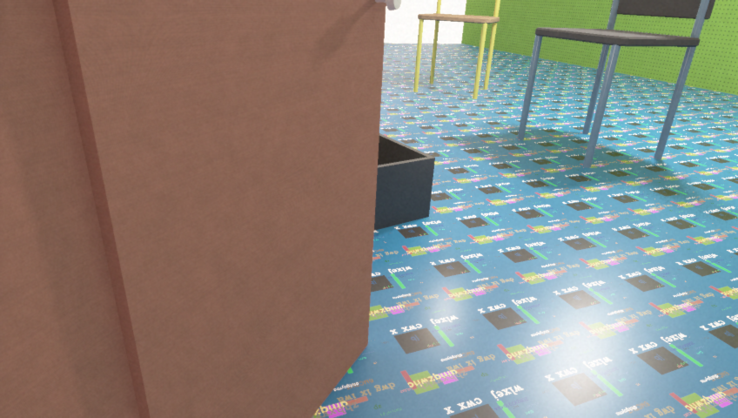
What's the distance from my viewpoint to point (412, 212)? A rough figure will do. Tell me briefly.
126 cm from the camera.

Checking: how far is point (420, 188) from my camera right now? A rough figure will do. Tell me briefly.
Estimated at 125 cm.

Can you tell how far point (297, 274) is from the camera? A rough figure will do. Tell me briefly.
About 54 cm.

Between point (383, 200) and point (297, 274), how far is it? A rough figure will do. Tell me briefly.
About 67 cm, straight-line.

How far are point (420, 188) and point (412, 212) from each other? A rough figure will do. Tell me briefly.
~7 cm

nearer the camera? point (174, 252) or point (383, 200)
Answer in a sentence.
Point (174, 252) is closer to the camera.

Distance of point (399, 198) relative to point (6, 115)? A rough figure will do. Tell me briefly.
~100 cm

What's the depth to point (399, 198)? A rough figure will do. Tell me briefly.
Maybe 122 cm.

